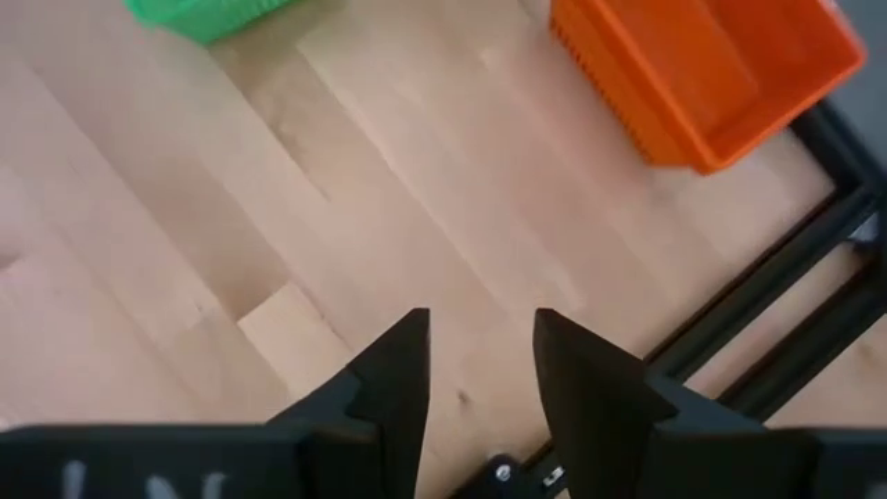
gap between jaw tips and the orange basket seen at column 707, row 69? A rough figure will do. Don't use digits.
Answer:
thirty centimetres
